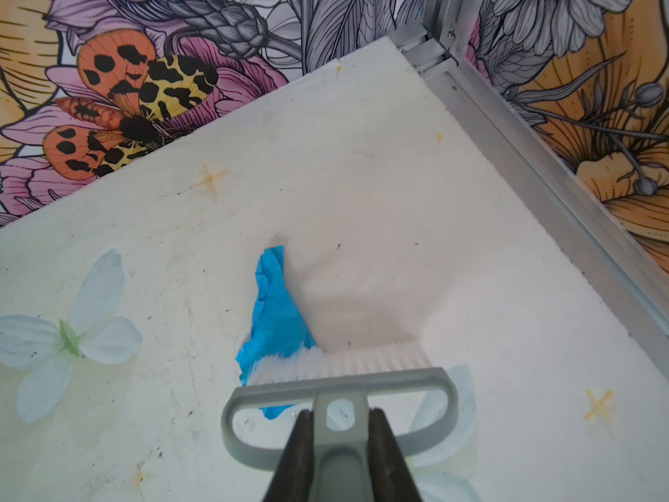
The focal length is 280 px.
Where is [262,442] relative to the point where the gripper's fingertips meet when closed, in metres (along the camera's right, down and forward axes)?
(-0.045, 0.056, 0.078)

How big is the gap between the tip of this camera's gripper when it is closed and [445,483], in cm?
11.4

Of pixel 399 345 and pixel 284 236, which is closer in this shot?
pixel 399 345

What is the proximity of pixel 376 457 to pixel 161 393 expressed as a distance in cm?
17.8

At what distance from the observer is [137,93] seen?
23.2cm

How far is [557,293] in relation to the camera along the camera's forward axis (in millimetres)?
184

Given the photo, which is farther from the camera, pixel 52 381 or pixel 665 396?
pixel 52 381

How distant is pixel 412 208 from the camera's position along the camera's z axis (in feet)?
0.701

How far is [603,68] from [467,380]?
9.42 inches

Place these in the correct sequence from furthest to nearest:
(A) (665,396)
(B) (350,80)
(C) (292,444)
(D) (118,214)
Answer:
(B) (350,80) > (D) (118,214) > (A) (665,396) > (C) (292,444)

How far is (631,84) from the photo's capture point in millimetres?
202

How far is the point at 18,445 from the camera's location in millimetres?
181

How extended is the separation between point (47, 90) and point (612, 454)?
41.9 cm

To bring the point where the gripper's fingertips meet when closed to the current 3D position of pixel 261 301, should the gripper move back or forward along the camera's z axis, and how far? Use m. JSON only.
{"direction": "forward", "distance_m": 0.098}

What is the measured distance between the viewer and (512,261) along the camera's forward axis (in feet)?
0.636

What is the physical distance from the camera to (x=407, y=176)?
0.731 feet

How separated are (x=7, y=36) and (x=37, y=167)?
0.095m

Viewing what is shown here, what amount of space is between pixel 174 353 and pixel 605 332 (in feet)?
0.933

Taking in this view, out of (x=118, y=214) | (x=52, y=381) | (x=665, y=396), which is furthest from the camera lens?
(x=118, y=214)

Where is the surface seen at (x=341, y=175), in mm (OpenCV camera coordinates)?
(6, -55, 228)

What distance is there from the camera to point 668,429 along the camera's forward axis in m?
0.154

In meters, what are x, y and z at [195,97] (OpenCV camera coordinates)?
(-0.122, -0.125, 0.257)

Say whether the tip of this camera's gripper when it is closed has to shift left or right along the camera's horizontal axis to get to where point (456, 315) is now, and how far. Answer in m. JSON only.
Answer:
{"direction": "right", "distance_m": 0.081}

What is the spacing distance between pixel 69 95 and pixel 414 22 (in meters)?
0.310

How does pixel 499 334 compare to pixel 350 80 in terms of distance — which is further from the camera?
pixel 350 80

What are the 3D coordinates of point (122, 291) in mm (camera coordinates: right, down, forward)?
(-156, 29, 211)

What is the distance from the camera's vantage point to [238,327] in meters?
0.195
